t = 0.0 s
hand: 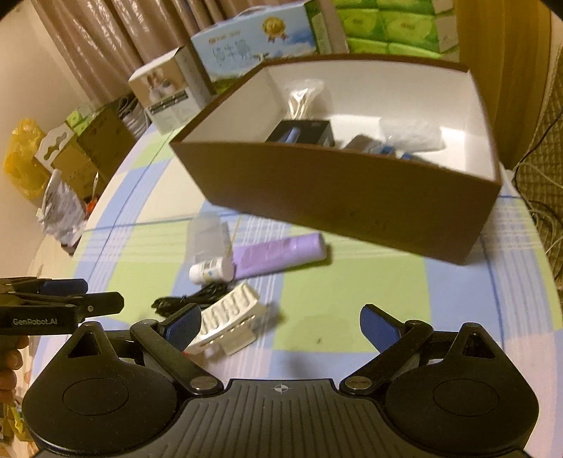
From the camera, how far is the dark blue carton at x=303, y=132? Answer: 13 inches
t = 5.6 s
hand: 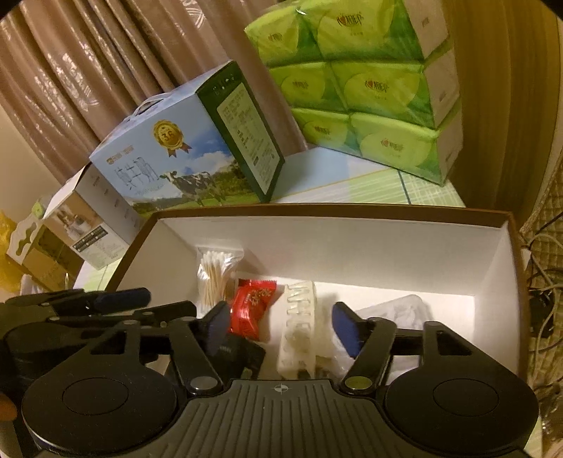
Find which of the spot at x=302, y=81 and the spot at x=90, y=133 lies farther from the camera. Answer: the spot at x=90, y=133
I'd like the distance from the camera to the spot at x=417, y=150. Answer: 11 inches
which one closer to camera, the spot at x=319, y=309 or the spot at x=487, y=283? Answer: the spot at x=487, y=283
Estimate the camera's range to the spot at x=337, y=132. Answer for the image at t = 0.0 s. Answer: 15 inches
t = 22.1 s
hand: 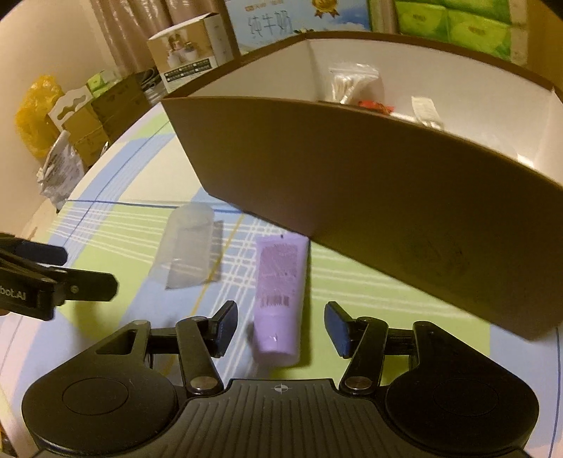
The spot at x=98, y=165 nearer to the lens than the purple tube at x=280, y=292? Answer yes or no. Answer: no
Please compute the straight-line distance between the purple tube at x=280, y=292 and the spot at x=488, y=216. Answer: 4 inches
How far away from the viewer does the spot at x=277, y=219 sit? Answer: 9 inches
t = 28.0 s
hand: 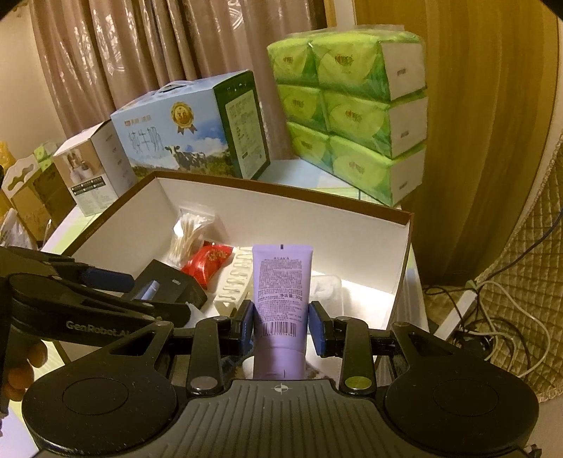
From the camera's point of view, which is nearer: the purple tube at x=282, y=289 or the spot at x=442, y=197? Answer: the purple tube at x=282, y=289
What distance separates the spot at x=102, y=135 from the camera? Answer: 17 inches
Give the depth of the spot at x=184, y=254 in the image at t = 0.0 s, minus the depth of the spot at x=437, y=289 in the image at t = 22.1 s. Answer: 7 inches
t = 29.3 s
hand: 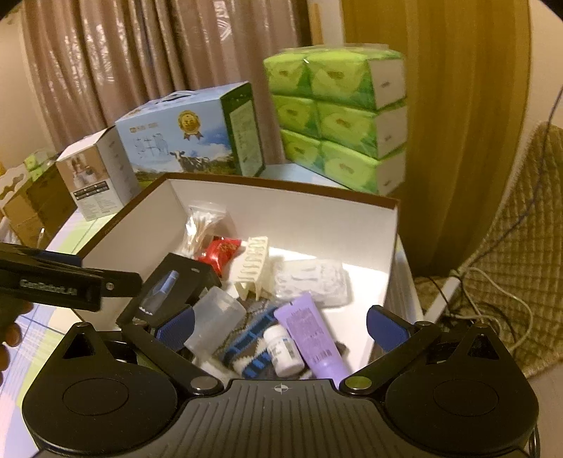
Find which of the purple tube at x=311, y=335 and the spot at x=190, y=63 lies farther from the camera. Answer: the spot at x=190, y=63
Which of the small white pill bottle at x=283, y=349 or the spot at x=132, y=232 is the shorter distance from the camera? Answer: the small white pill bottle at x=283, y=349
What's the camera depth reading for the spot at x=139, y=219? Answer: 14 inches
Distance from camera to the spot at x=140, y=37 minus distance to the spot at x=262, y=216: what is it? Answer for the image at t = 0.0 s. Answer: 26 inches
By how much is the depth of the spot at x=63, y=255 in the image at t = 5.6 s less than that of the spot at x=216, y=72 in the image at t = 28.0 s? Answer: 7 inches
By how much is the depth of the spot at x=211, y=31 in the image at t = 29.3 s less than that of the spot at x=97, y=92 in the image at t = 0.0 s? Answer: 16 inches
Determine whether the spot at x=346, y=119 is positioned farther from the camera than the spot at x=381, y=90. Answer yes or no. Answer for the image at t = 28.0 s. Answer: yes
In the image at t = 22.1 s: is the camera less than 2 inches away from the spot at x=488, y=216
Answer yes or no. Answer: no
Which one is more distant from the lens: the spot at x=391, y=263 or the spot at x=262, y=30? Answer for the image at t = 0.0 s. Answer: the spot at x=262, y=30
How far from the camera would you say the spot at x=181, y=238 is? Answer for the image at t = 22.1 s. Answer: 9 inches
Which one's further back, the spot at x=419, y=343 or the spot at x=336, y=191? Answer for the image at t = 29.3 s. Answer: the spot at x=336, y=191
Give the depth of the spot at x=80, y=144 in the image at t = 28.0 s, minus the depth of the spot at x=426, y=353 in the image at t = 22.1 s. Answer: 13 inches
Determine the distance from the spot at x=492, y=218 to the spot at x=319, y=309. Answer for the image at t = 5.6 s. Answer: 7 inches
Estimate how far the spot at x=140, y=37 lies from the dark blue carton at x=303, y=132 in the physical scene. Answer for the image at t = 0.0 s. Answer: 59 inches
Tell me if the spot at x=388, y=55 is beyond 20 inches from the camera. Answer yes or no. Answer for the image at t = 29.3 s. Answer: no
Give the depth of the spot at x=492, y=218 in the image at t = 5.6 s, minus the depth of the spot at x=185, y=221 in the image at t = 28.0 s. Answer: -9 inches
